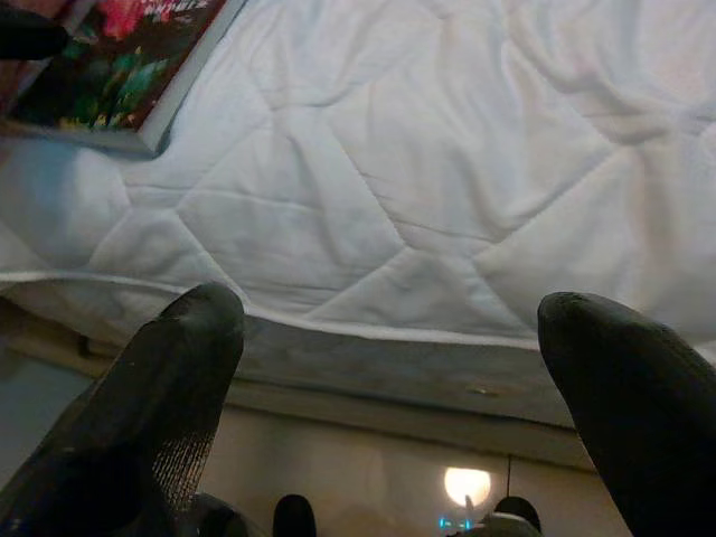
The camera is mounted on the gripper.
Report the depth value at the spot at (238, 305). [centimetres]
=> 10.0 centimetres, roughly.
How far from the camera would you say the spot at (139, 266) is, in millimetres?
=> Somewhere near 305 millimetres.
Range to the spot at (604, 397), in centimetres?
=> It's 7.8 centimetres away.
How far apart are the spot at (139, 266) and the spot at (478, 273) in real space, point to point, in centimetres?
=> 22.0 centimetres or so.
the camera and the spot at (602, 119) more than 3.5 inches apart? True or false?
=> true
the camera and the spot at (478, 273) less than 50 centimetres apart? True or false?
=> true
